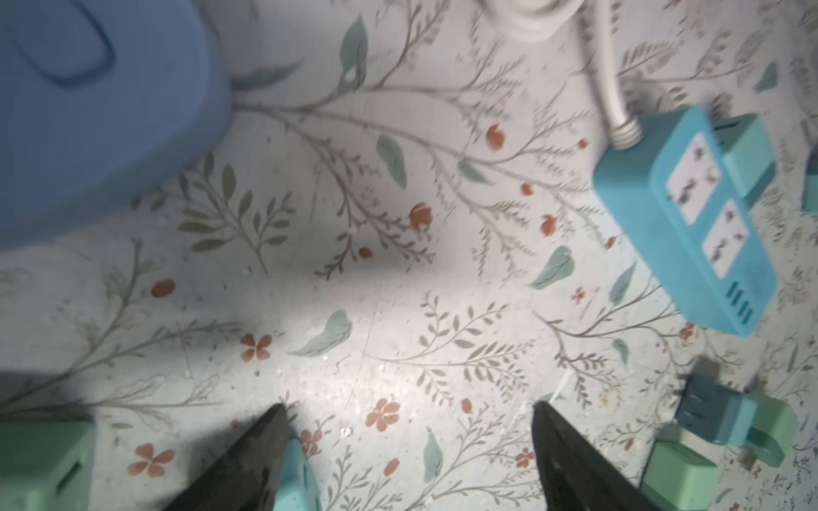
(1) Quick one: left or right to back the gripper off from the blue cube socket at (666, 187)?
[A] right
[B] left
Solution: [B] left
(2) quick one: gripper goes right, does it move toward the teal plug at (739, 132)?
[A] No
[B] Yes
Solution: [B] Yes
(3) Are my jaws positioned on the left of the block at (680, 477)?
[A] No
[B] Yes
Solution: [B] Yes
